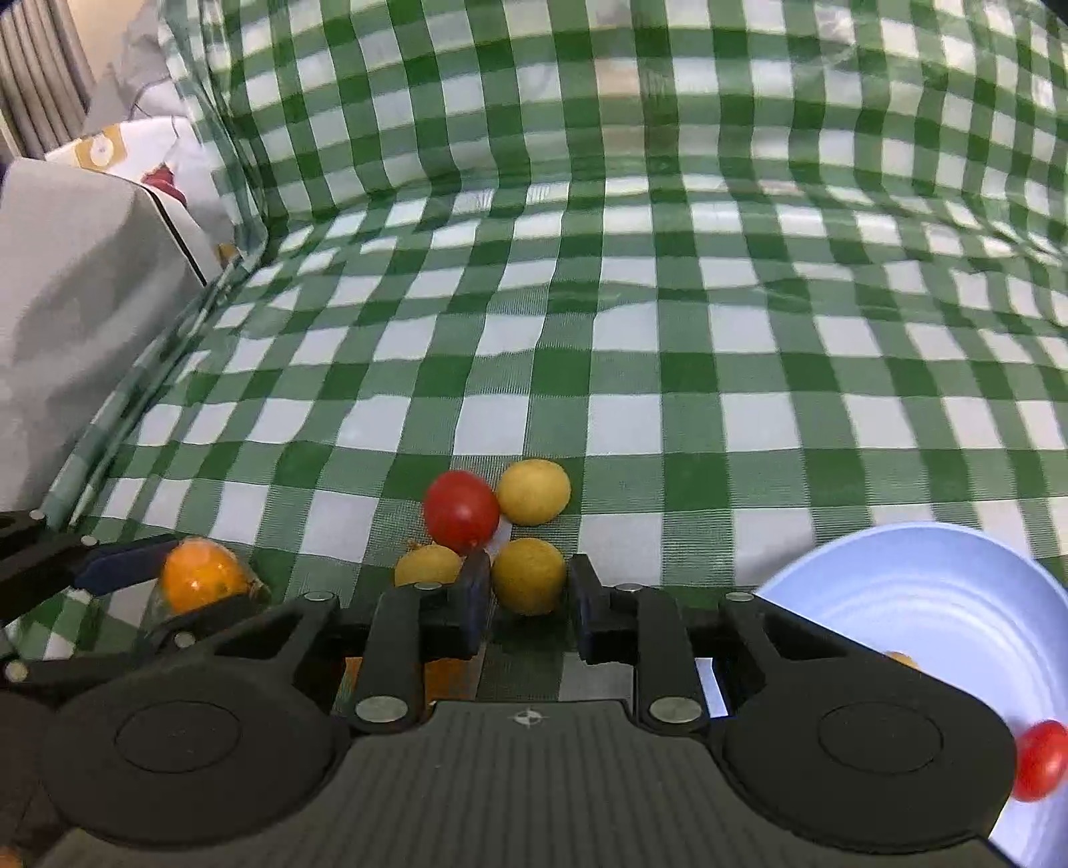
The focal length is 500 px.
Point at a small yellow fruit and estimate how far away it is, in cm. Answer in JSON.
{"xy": [529, 575], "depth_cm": 14.0}
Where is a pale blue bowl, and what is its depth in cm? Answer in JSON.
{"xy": [935, 588], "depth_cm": 13.7}
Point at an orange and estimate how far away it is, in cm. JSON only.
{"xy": [197, 578], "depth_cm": 16.3}
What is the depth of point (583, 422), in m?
0.227
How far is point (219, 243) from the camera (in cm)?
37.5
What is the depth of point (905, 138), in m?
0.276
